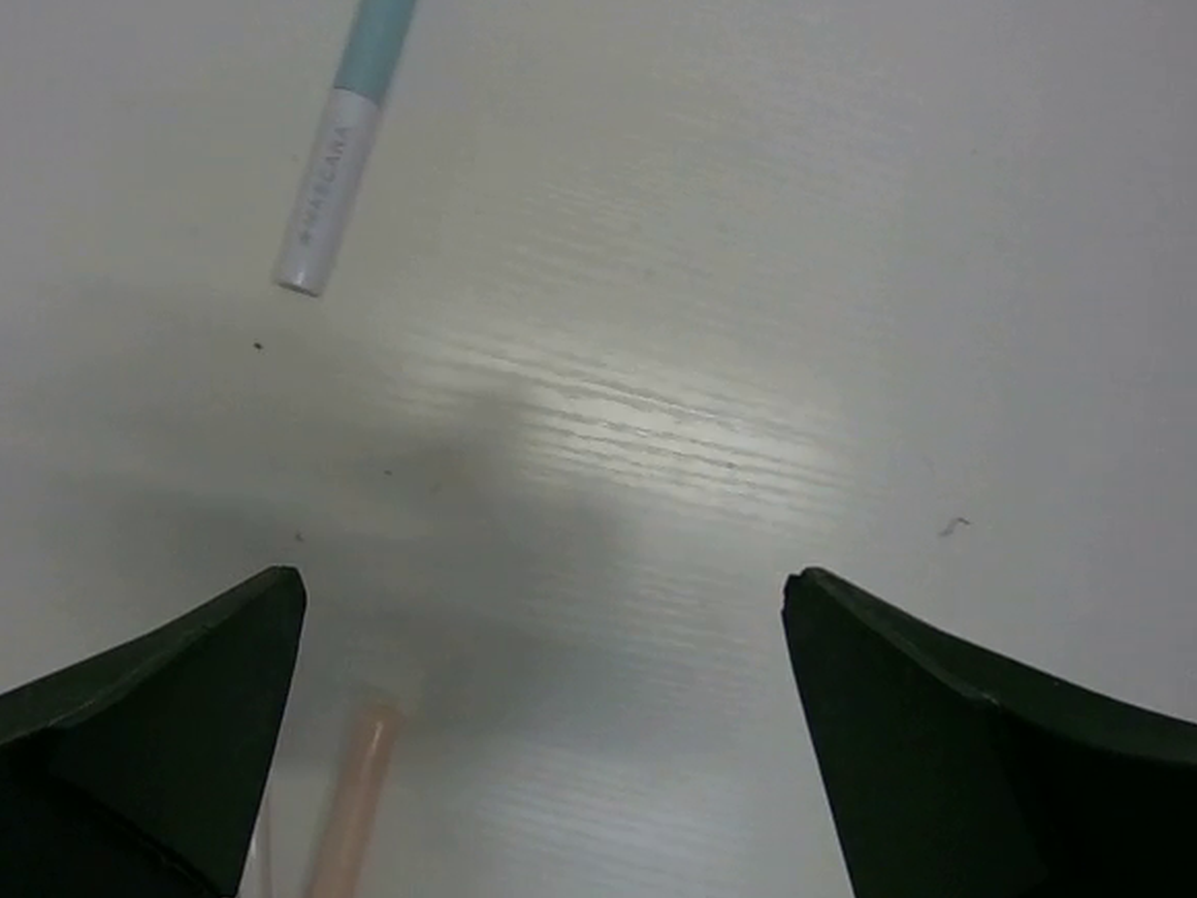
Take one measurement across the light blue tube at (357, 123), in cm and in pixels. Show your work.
Real size ≈ 1.5 cm
Opposite edges: (324, 113), (377, 130)
Size in the image = √((377 - 324)² + (130 - 113)²) = 56 px
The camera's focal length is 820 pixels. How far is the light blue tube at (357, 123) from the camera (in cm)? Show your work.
Distance = focal length · real size / size in the image = 820 · 1.5 / 56 = 22.0 cm
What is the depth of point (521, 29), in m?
0.23
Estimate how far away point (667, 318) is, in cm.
23.8
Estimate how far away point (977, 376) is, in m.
0.25
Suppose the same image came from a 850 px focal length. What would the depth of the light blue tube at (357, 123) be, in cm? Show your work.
Distance = focal length · real size / size in the image = 850 · 1.5 / 56 = 22.8 cm
